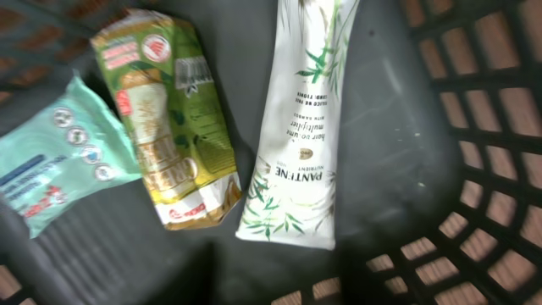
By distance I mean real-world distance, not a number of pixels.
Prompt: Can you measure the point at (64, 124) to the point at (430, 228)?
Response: 10.8 in

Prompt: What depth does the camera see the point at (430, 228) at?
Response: 8.1 in

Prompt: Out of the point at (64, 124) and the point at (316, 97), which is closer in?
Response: the point at (316, 97)

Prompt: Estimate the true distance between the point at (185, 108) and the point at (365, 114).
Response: 5.1 in

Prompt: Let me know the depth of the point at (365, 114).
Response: 8.0 in

